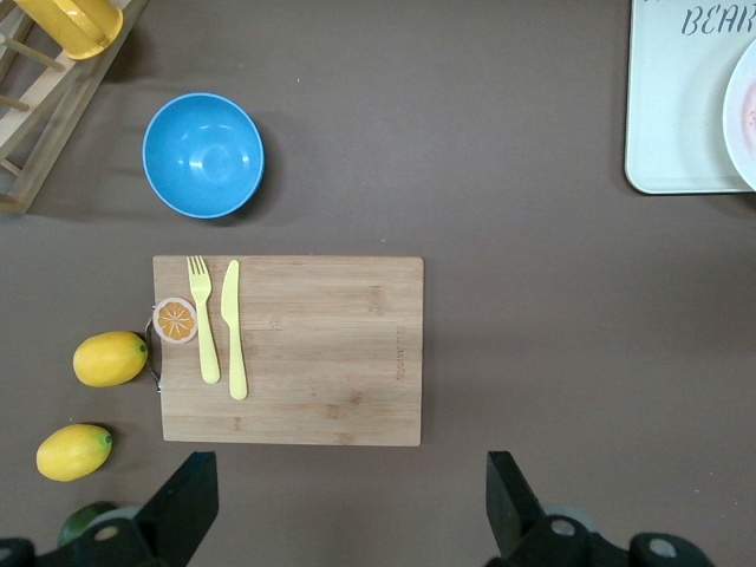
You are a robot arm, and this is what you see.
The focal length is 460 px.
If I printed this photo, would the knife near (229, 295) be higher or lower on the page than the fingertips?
Higher

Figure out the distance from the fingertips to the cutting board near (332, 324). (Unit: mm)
Roughly 400 mm

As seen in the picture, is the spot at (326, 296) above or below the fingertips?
Above

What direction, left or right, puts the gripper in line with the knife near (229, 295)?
Left

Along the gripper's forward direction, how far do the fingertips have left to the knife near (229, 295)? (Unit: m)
Roughly 0.395 m

